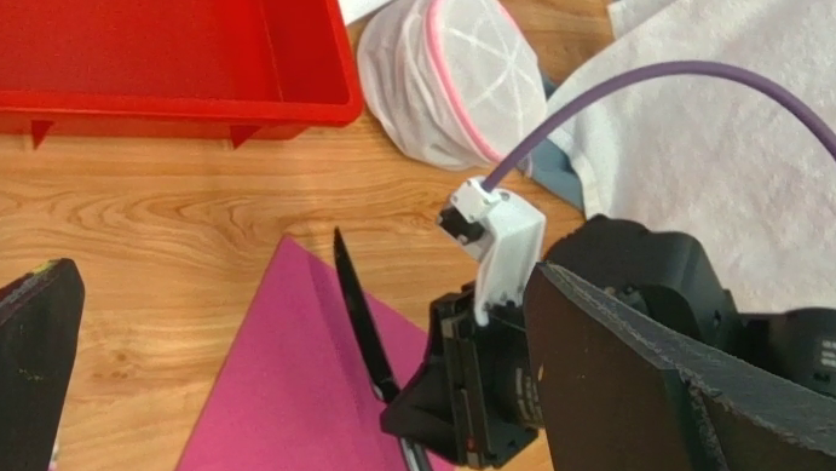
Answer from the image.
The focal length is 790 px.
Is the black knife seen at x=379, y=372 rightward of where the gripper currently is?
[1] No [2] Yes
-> [2] Yes
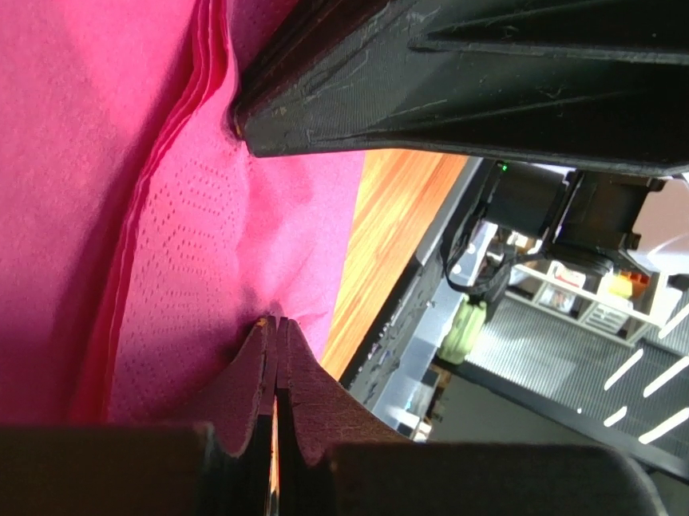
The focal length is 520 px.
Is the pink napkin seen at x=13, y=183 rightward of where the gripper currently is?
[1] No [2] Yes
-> [1] No
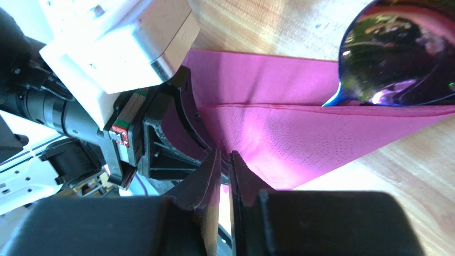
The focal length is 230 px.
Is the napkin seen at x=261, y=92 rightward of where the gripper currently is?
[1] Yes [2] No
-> [1] Yes
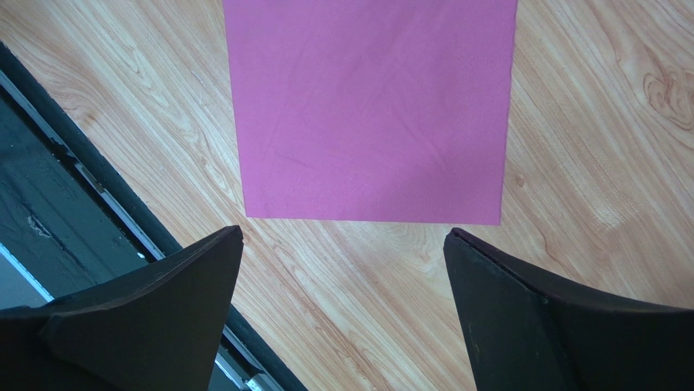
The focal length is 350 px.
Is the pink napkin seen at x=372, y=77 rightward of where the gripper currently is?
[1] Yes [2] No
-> [1] Yes
